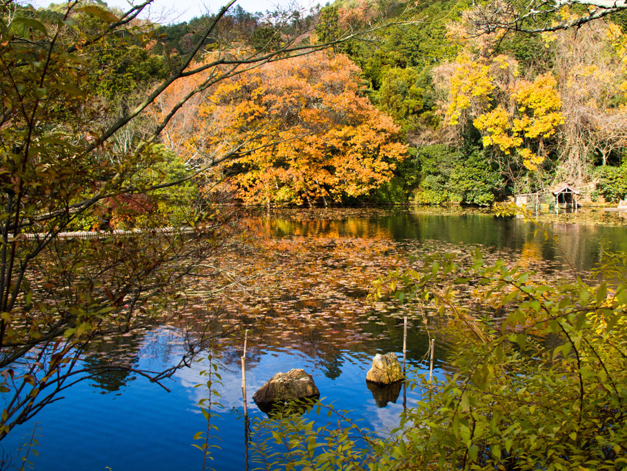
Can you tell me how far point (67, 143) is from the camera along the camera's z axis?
1.50 metres

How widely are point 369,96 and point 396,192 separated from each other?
6260 millimetres

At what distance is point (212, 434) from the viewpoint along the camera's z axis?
511cm

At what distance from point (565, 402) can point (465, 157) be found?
87.0ft

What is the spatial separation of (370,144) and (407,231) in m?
8.95

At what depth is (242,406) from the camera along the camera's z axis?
550 cm

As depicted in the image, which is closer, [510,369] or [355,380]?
[510,369]

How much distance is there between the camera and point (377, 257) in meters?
12.5

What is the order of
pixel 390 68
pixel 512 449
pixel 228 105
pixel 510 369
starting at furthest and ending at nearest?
pixel 390 68 > pixel 228 105 > pixel 510 369 > pixel 512 449

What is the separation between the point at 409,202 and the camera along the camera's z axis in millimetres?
29894

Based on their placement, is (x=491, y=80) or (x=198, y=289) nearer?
(x=198, y=289)

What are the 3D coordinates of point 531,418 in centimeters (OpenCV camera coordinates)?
(87, 73, 196)

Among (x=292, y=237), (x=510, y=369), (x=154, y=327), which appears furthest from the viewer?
(x=292, y=237)

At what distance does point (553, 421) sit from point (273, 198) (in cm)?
2361

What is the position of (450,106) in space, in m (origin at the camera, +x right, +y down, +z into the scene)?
(6.93, -6.53, 25.10)

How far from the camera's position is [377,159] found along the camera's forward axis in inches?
997

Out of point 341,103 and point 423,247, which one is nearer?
point 423,247

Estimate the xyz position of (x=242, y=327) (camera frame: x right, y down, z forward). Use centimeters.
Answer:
(-106, 138, 746)

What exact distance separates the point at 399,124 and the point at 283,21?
25932 mm

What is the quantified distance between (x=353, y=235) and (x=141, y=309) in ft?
47.0

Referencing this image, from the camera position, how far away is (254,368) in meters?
6.28

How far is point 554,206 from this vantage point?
23.1 meters

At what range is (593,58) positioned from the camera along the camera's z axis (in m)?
23.1
